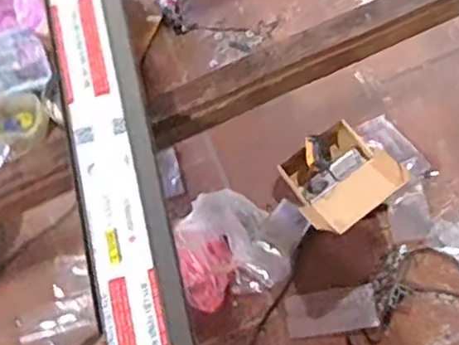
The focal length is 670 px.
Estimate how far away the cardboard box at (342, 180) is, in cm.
148.0
